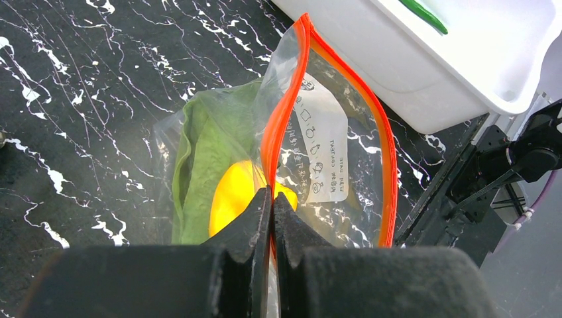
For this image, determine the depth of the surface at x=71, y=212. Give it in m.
about 0.304 meters
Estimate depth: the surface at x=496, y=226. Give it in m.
about 0.463 meters
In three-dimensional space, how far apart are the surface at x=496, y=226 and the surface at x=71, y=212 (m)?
about 0.604 meters
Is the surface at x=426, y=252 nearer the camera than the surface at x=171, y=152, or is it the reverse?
the surface at x=426, y=252
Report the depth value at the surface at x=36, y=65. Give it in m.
about 0.340 meters
